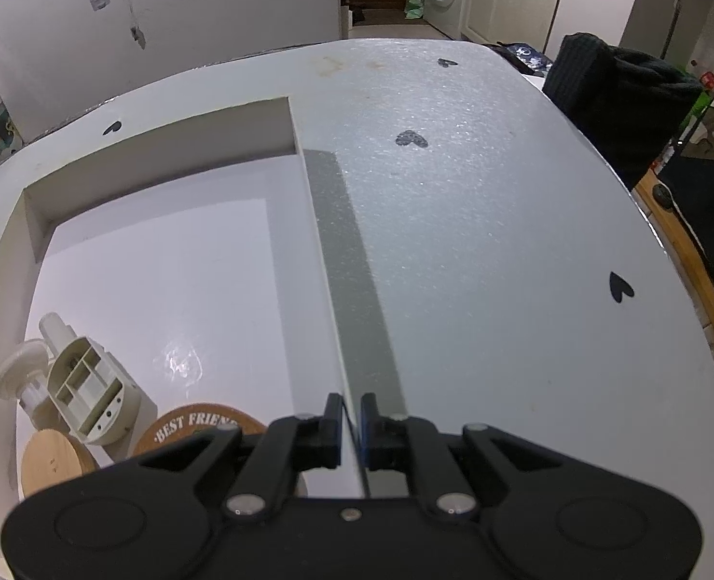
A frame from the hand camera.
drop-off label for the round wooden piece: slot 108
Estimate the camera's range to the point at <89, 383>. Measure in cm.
16.9 cm
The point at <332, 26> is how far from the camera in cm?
87.1 cm
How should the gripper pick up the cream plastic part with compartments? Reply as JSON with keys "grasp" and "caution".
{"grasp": "close gently across the sides of the compartmented body", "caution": "avoid hitting the tray wall and the items next to it"}
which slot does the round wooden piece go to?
The round wooden piece goes to slot 108.
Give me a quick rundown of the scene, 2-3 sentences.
A light-coloured table with a rounded edge fills most of the view, with a white tray on its left side holding a few small items. Dark heart shapes are scattered on the tabletop, and the black gripper is at the bottom of the frame. A chair with something dark over it and a bit of wooden floor show at the right.
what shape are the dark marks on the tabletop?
Hearts
